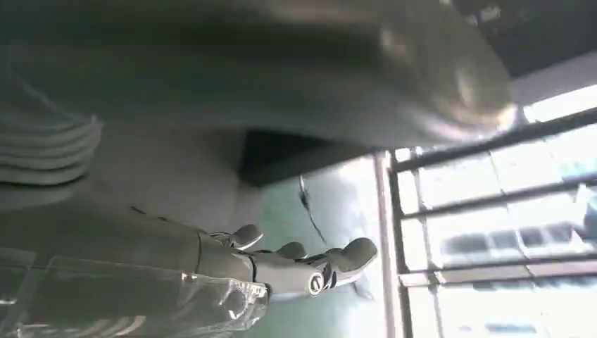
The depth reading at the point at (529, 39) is 19 cm.
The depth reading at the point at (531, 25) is 20 cm.
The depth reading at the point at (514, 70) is 19 cm.
